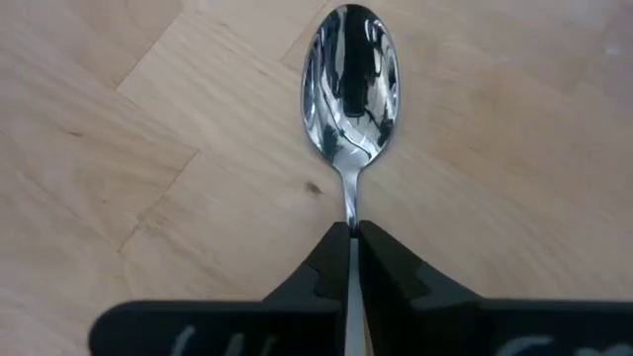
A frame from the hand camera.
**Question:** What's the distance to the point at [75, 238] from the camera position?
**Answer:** Around 109 mm.

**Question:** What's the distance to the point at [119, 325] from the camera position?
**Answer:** Around 35 mm.

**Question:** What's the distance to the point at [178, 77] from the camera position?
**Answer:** Around 121 mm.

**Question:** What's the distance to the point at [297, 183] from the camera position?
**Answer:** Around 109 mm.

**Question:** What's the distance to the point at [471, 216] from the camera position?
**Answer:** Around 103 mm.

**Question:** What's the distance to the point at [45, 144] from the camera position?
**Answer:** Around 118 mm.

